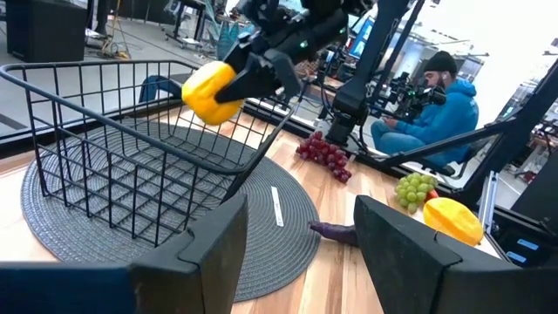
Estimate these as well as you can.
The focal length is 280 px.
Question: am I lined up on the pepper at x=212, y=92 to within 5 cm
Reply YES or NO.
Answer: NO

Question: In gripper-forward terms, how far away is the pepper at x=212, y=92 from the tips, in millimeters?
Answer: 222 mm

